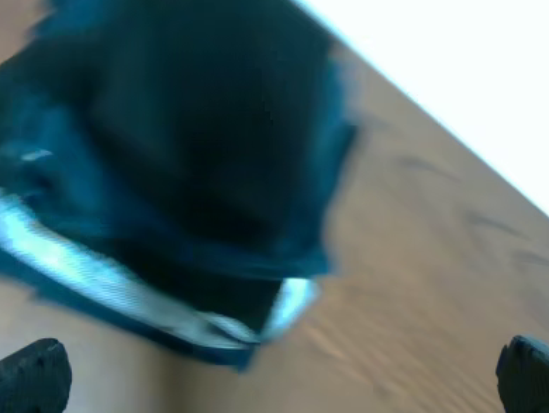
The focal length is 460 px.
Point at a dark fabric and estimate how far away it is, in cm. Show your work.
Position in the image: (168, 86)
Endpoints: (27, 45), (301, 276)
Apparent span = √((301 - 27)² + (276 - 45)²) = 358 px
Actual span ≈ 24.6 cm
Distance from the camera = focal length × actual span / apparent span = 460 × 24.6 / 358 = 31.6 cm
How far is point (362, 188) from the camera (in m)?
0.52
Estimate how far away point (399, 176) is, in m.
0.55
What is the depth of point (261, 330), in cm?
35.1
